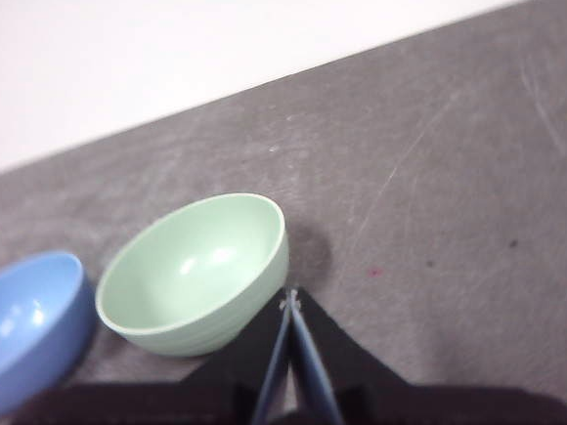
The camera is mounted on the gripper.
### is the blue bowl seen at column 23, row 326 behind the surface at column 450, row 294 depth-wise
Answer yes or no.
yes

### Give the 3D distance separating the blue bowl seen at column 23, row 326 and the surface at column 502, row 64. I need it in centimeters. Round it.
55cm

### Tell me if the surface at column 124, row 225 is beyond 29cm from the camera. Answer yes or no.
yes

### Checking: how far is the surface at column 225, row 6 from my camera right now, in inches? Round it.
27in

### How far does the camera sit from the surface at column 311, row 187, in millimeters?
428mm

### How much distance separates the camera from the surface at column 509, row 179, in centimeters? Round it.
33cm

